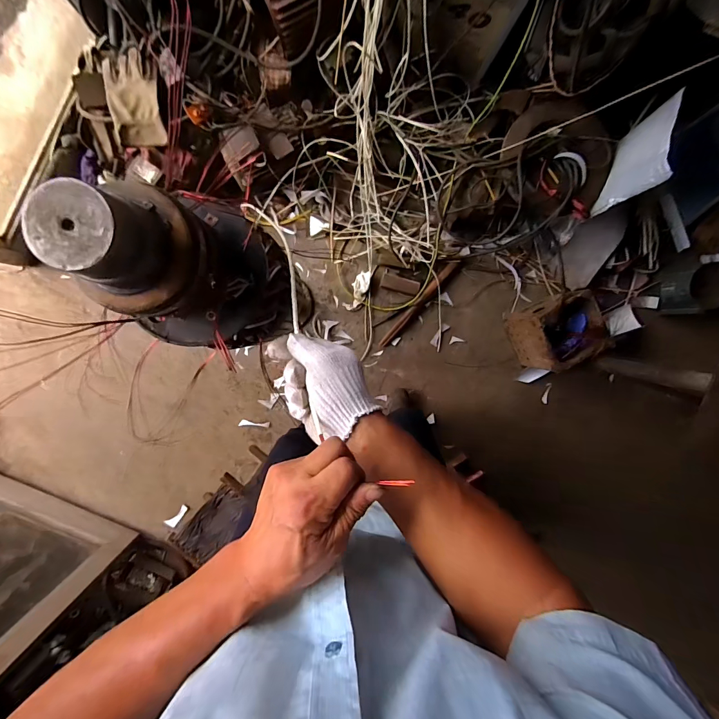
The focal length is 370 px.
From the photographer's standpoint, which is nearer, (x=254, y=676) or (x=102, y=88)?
(x=254, y=676)

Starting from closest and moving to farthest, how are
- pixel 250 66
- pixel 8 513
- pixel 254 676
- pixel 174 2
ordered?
pixel 254 676, pixel 174 2, pixel 250 66, pixel 8 513

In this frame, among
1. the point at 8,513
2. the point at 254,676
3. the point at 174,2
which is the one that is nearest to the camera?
the point at 254,676

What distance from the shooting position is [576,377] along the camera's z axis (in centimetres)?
121.1

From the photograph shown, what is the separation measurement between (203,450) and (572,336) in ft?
4.138

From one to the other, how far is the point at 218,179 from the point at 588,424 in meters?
1.427

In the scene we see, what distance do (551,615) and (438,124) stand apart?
1.256 metres

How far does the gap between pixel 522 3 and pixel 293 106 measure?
61.5cm

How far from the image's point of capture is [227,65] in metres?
1.015

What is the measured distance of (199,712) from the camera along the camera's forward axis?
208 millimetres

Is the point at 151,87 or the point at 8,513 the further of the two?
the point at 8,513

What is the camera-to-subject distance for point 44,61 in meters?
1.108

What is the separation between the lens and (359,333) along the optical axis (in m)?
1.269

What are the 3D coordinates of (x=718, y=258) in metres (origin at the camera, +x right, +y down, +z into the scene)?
(1.230, -0.348, 1.261)

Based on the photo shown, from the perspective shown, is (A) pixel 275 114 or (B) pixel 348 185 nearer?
(A) pixel 275 114

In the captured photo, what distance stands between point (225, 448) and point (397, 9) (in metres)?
1.337

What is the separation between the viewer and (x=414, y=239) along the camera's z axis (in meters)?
1.222

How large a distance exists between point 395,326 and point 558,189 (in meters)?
0.618

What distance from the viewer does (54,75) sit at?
108.6 centimetres

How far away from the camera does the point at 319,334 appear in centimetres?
126.8

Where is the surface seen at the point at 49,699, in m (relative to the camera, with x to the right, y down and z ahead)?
(-0.221, 0.242, 0.262)

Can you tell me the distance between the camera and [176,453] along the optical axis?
127.1cm

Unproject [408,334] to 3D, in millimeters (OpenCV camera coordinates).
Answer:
(170, -87, 1288)
